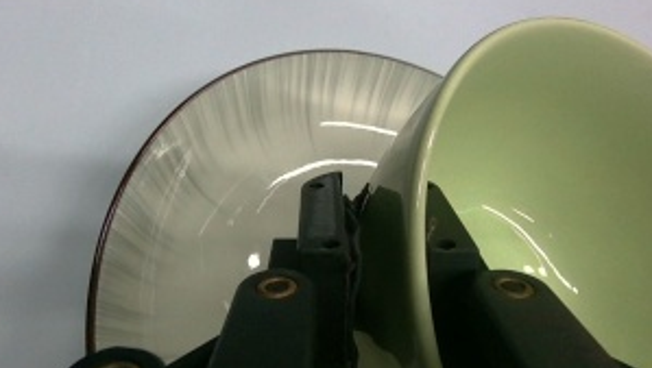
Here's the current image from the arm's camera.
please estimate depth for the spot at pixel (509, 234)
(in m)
About 0.183 meters.
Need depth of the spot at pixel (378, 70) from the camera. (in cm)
About 18.0 centimeters.
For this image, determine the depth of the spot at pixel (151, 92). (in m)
About 0.171 meters.
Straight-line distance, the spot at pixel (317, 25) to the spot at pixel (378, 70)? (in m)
About 0.058 meters.
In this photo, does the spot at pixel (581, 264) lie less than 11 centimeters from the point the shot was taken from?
Nope.
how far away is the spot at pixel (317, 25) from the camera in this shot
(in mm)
About 222 millimeters.
